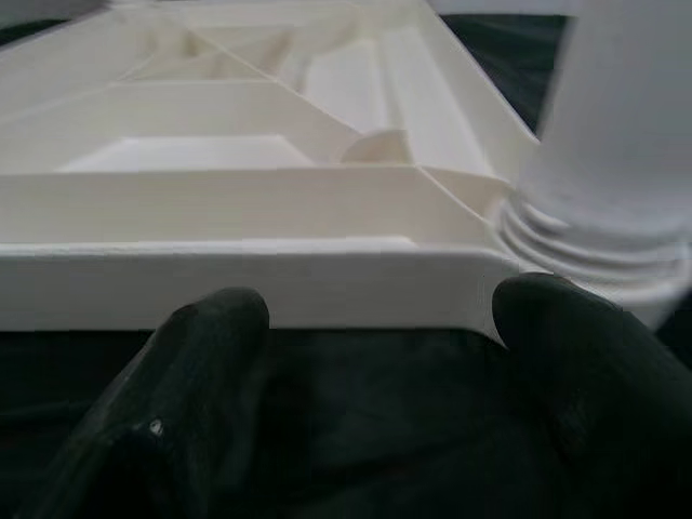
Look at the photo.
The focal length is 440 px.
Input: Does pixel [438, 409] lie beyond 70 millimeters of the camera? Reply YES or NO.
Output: YES
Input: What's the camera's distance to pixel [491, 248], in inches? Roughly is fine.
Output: Around 5 inches
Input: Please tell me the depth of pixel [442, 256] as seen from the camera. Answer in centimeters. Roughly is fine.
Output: Around 12 centimeters
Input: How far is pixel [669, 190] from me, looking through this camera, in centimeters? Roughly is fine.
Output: Around 9 centimeters
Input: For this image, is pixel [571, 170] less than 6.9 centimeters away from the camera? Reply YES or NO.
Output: NO
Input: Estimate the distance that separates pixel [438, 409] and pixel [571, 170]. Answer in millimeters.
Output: Around 70 millimeters
